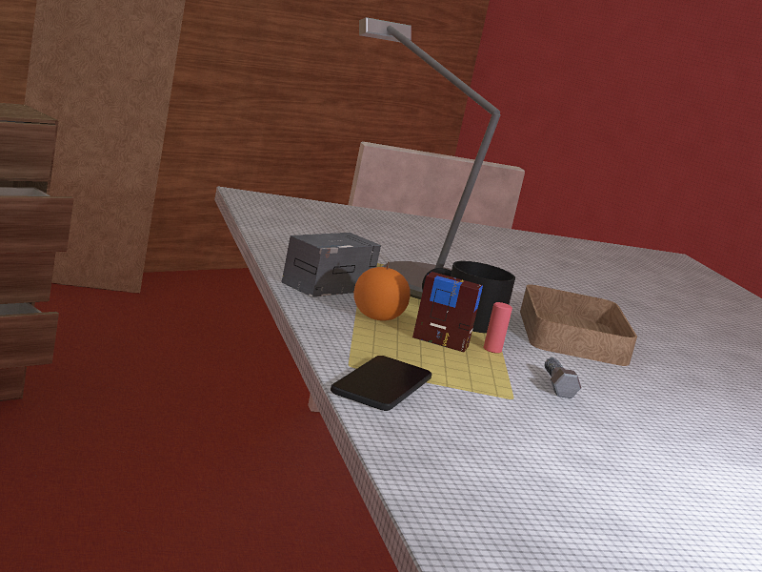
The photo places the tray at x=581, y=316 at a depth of 179 cm.
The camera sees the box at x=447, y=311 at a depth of 152 cm.
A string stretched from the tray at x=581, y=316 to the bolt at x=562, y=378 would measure 38 cm.
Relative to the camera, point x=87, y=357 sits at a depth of 328 cm.
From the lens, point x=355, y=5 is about 442 cm away.
